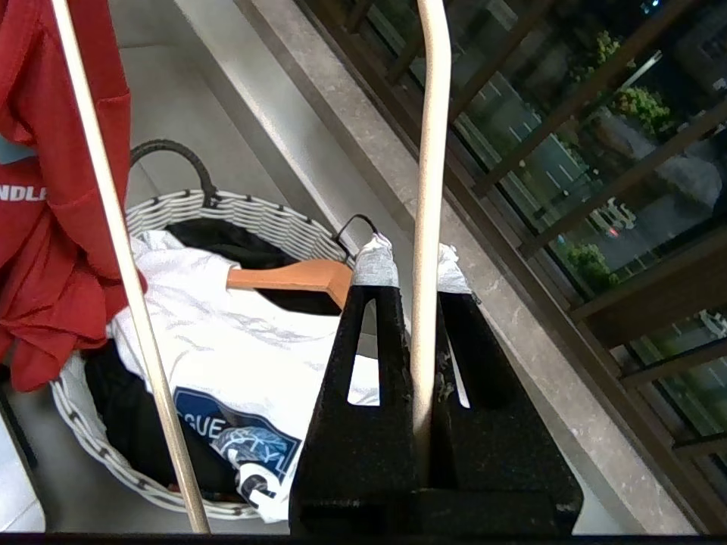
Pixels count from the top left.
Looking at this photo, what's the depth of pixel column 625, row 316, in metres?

About 0.728 metres from the camera.

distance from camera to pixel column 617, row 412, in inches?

The camera is 29.8 inches from pixel column 617, row 412.

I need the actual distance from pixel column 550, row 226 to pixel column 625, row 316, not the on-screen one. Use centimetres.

Best guess: 17.4 centimetres.

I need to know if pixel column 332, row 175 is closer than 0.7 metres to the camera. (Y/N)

N

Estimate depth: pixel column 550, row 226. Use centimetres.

I'd say 75.8 centimetres.

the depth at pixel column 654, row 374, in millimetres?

Looks like 701 millimetres.

